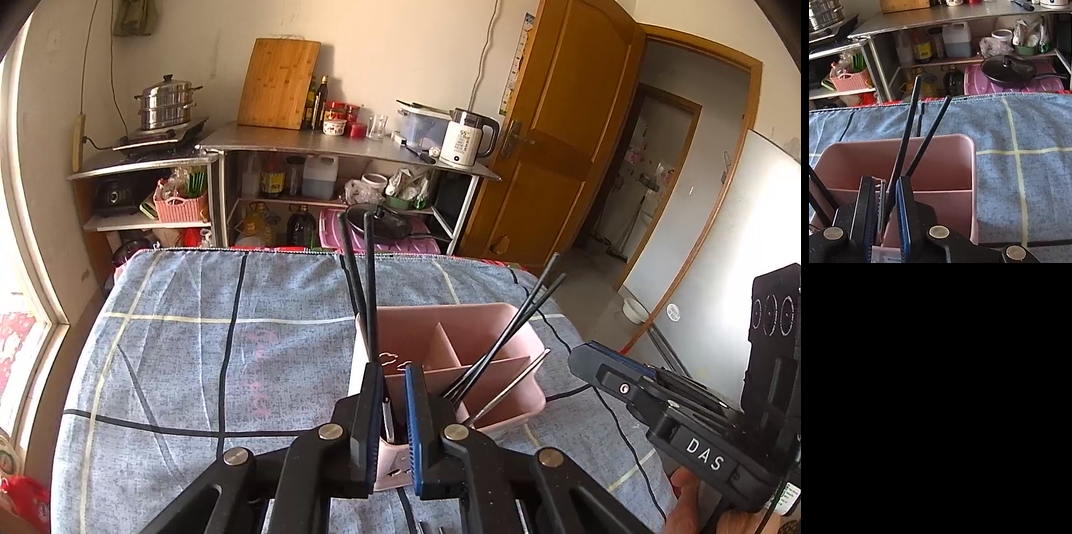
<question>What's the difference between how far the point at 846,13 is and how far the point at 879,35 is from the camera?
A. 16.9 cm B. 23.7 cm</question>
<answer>B.</answer>
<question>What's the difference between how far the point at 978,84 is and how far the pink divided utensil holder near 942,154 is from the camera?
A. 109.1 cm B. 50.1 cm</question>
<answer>A.</answer>
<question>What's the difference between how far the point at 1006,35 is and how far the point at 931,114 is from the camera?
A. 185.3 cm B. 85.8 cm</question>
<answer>B.</answer>
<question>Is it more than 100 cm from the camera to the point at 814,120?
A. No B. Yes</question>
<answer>A.</answer>
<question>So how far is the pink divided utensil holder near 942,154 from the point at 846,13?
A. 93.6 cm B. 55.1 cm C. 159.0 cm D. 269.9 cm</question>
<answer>C.</answer>
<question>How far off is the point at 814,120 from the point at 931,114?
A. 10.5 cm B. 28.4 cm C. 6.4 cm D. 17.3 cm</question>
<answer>B.</answer>
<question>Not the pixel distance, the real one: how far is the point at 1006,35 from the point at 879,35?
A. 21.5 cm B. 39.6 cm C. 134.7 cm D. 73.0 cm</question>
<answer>D.</answer>
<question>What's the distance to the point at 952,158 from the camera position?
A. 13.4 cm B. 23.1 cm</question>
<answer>B.</answer>
